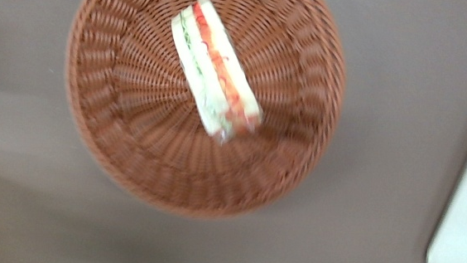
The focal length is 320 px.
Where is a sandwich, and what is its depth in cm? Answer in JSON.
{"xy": [214, 69], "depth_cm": 28.2}
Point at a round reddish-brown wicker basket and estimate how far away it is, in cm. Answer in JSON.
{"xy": [117, 132], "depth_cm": 39.0}
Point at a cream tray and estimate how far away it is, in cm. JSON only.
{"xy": [457, 241], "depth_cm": 42.0}
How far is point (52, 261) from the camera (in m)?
0.496
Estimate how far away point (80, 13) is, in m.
0.314
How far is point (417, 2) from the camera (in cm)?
33.2
